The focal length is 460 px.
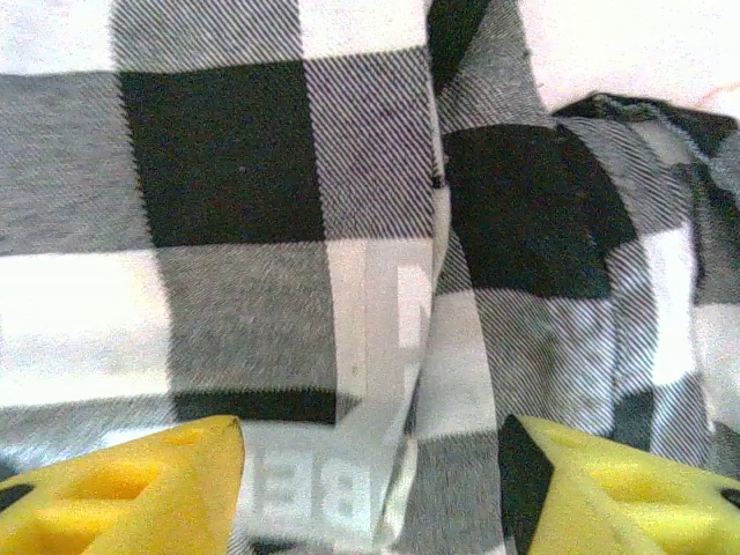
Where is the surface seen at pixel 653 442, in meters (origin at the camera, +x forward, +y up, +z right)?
(0.119, -0.043, 0.075)

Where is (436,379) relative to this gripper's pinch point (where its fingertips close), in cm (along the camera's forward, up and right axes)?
(2.2, 0.8, 1.6)

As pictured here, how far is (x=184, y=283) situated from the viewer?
0.108 metres

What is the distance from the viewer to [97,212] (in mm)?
104

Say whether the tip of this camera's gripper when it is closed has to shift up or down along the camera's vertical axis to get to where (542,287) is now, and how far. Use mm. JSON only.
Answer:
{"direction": "up", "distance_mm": 31}

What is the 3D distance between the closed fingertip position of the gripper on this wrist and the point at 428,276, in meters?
0.036

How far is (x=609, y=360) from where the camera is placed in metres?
0.108

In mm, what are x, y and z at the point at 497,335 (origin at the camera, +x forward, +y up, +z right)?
(113, -15, 32)

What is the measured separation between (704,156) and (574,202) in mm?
36

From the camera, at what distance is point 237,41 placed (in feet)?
0.315

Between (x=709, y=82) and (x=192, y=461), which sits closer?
(x=192, y=461)

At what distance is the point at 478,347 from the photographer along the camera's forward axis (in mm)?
115

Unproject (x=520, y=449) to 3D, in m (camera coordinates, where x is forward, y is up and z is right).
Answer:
(0.083, -0.032, 0.028)

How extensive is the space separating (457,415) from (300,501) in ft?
0.147

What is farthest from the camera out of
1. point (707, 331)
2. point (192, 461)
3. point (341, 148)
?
point (707, 331)

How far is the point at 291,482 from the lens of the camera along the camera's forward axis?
112 mm

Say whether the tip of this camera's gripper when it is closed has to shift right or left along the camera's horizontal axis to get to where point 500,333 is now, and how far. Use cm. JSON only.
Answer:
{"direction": "right", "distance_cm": 3.1}

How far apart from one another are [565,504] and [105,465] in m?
0.070

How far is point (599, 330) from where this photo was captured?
0.104m

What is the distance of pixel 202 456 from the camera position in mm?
74

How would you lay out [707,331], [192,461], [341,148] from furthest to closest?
[707,331] → [341,148] → [192,461]

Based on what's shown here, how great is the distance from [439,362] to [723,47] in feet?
0.352

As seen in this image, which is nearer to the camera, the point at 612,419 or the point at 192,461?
the point at 192,461

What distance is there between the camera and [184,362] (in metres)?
0.109

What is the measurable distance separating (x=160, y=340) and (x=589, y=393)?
0.105 meters

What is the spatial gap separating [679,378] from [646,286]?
3.1 centimetres
